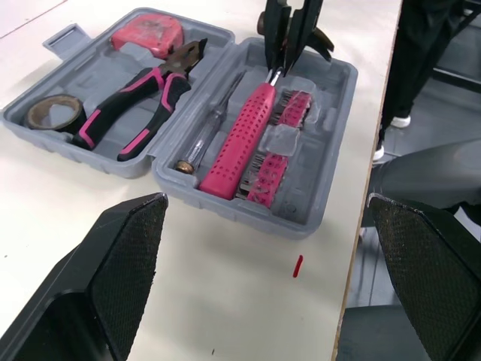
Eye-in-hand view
In three-dimensional space, how far apart are the tape roll seen at column 39, row 110 and the pink ribbed handle seen at column 221, row 180 in mm? -> 159 millimeters
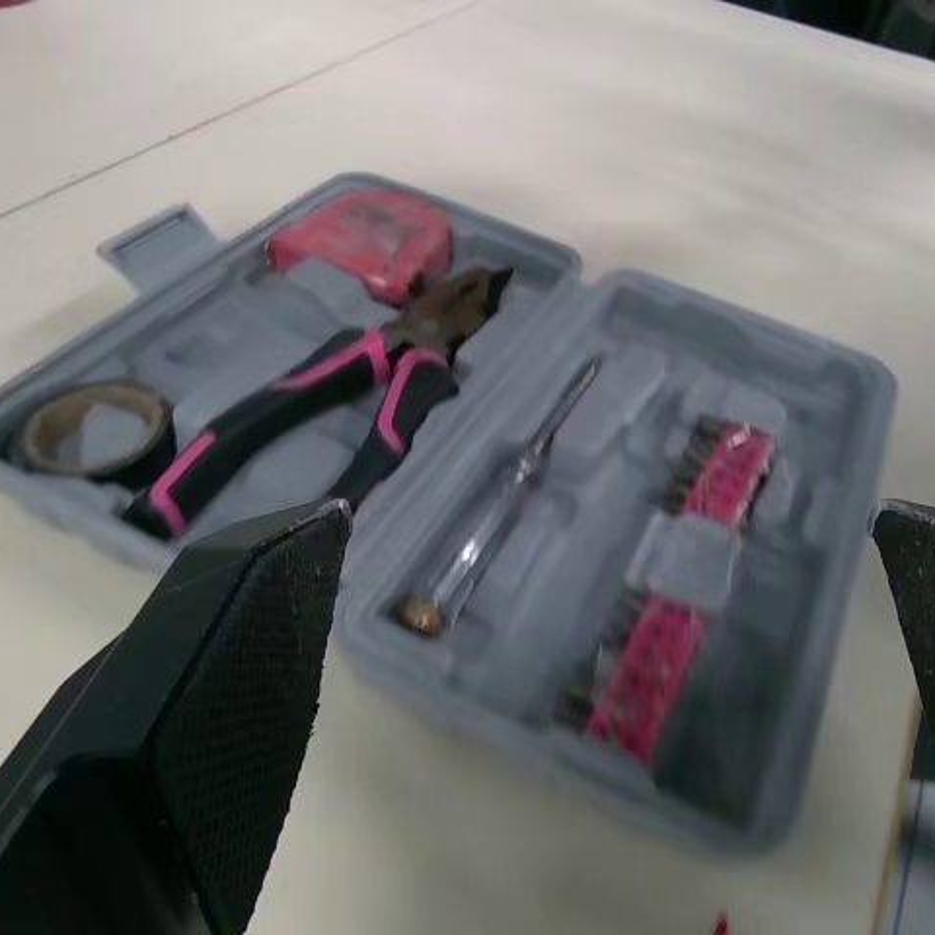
In three-dimensional space, how far apart are the tape roll seen at column 57, row 419 and the pliers seen at column 404, row 355 in mm? -> 109 millimeters
